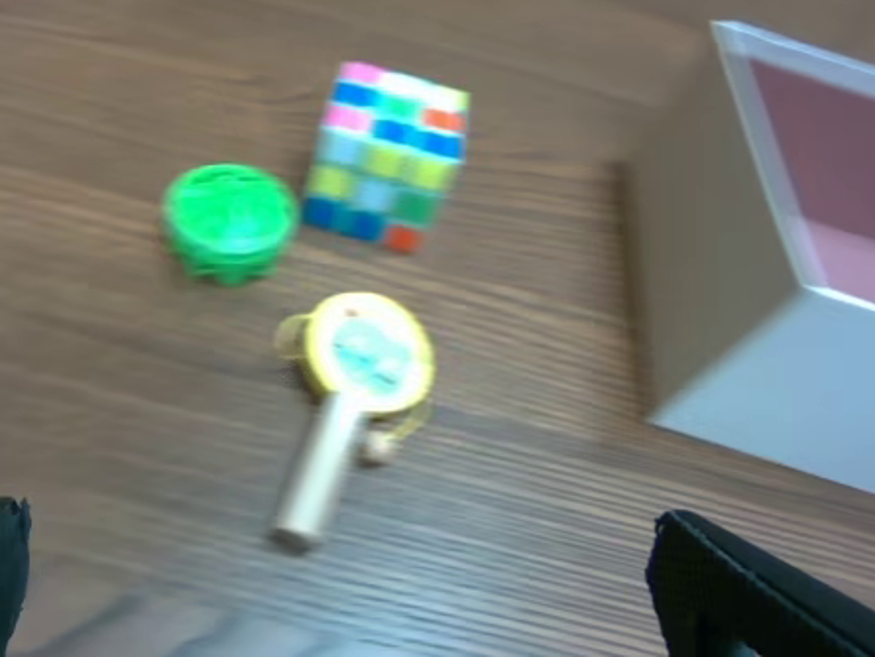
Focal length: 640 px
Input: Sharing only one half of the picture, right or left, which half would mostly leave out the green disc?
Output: Right
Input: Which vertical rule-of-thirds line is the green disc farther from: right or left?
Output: Right
